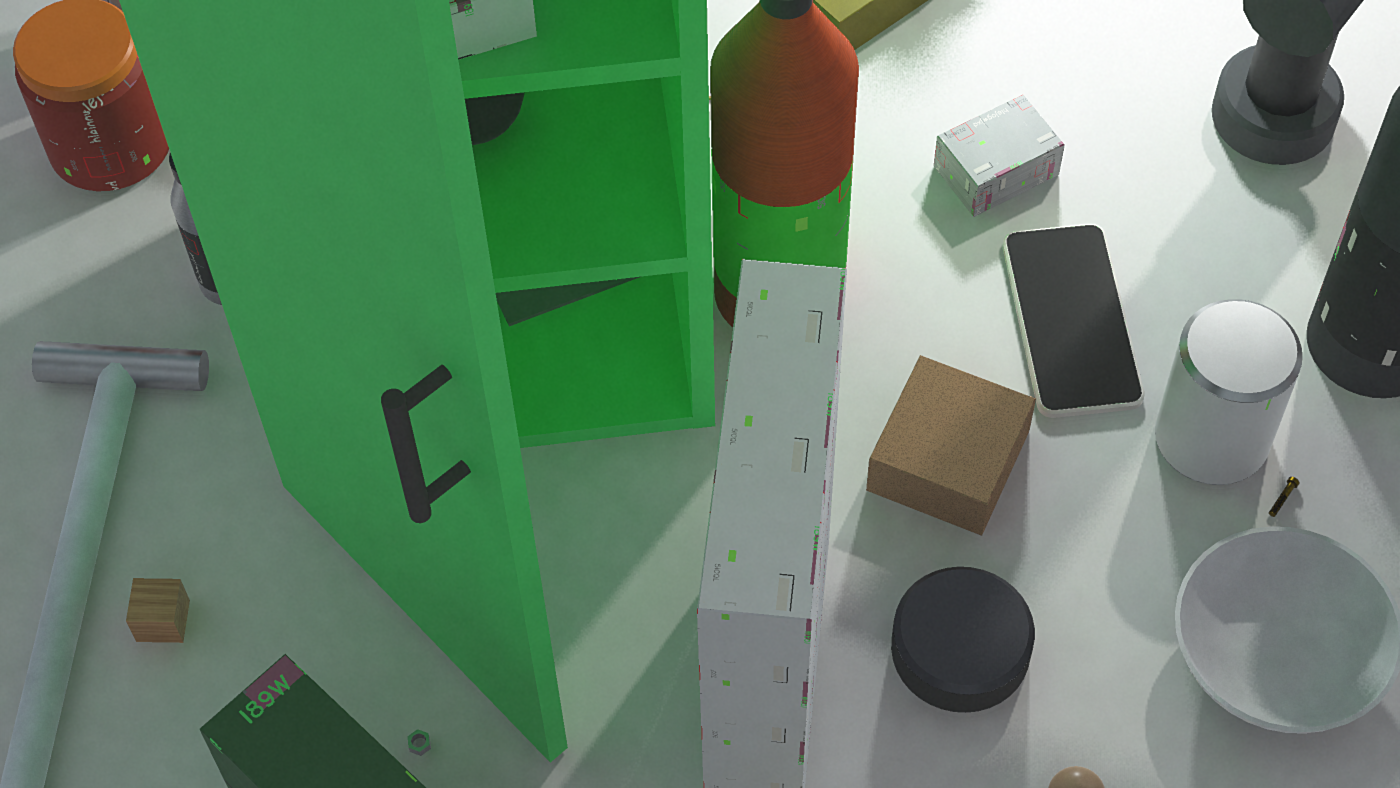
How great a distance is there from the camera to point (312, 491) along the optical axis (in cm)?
146.9

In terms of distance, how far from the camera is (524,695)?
1.370 metres

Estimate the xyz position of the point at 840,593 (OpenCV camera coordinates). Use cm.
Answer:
(8.7, 12.4, 148.6)

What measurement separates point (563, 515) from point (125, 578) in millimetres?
277

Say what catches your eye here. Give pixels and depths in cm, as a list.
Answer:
- can (962, 639): 143.0 cm

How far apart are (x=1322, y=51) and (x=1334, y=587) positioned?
34.9 centimetres

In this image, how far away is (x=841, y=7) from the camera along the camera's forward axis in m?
1.675

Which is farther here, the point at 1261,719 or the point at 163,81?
the point at 1261,719

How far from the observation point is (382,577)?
1.468 metres

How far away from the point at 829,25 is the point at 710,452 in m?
0.305

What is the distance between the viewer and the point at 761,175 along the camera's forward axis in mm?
1426

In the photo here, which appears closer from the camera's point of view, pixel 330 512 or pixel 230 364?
pixel 330 512

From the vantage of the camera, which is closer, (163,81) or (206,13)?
(206,13)

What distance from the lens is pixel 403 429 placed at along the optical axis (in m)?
1.083

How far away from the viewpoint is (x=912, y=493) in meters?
1.499

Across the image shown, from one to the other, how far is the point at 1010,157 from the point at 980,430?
220mm

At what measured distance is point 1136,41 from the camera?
67.35 inches

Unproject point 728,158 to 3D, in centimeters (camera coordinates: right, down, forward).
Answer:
(1.7, -14.1, 143.3)
